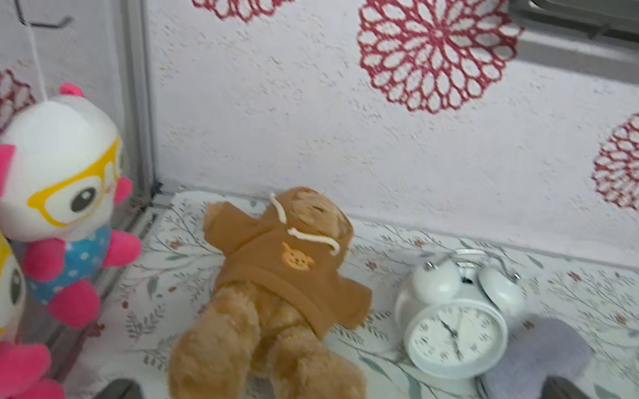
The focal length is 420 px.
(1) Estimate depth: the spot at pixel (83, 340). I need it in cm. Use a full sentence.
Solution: Measured from the camera, the spot at pixel (83, 340) is 43.9 centimeters away.
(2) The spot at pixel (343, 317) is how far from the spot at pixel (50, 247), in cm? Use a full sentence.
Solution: The actual distance between the spot at pixel (50, 247) and the spot at pixel (343, 317) is close to 27.9 centimeters.
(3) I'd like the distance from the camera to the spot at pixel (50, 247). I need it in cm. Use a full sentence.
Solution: The spot at pixel (50, 247) has a depth from the camera of 37.4 centimeters.
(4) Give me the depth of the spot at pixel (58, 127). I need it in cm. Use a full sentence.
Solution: The spot at pixel (58, 127) sits 33.2 centimeters from the camera.
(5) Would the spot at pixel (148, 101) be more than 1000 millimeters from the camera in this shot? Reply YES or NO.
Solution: NO
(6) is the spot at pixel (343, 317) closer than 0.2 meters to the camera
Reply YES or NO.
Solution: NO
